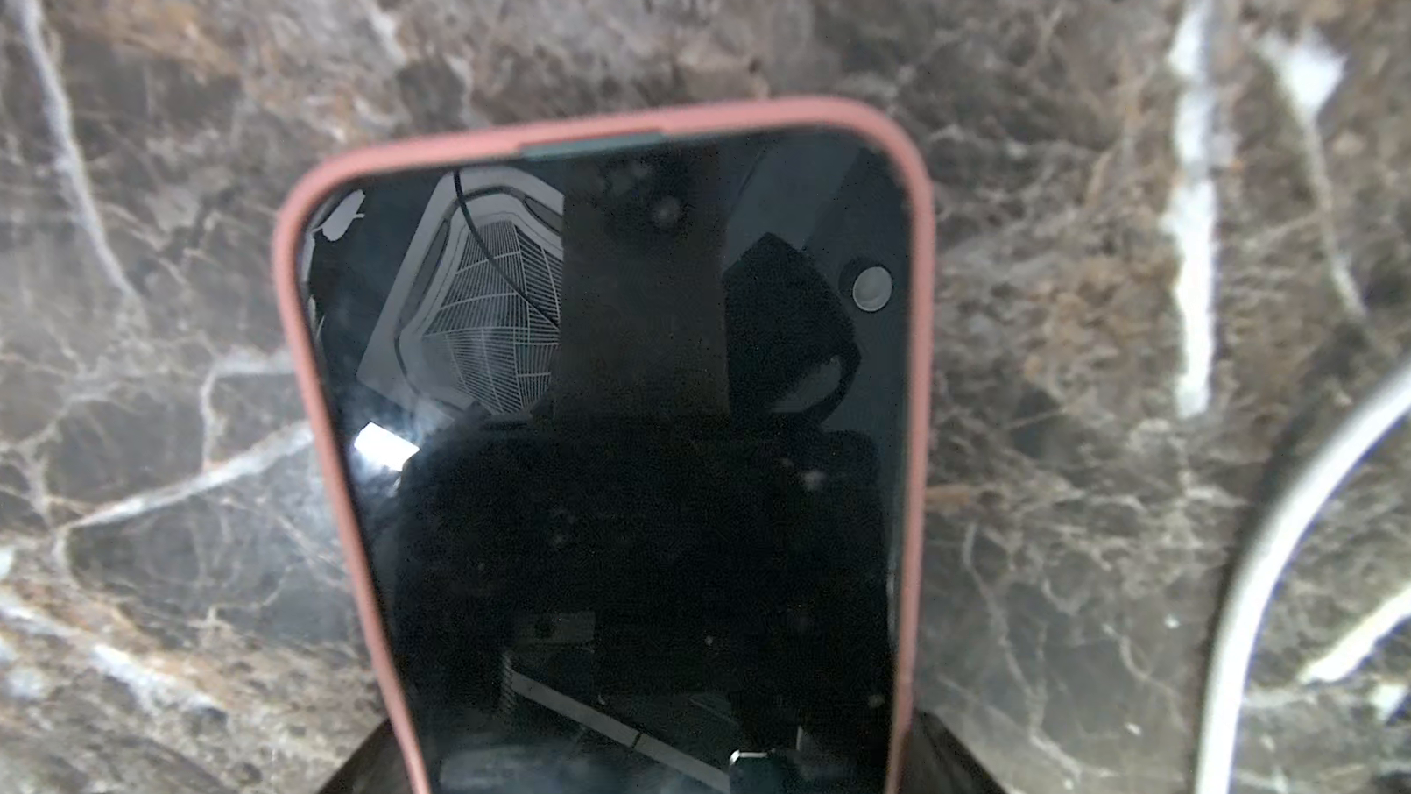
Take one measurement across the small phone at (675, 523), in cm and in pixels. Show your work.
Real size ≈ 8.2 cm
Edge pixels: (338, 523), (920, 523)
Size in the image = 920 - 338 = 582 px
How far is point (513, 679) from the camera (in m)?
0.088
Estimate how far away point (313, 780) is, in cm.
9.7
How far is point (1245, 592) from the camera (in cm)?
9.2
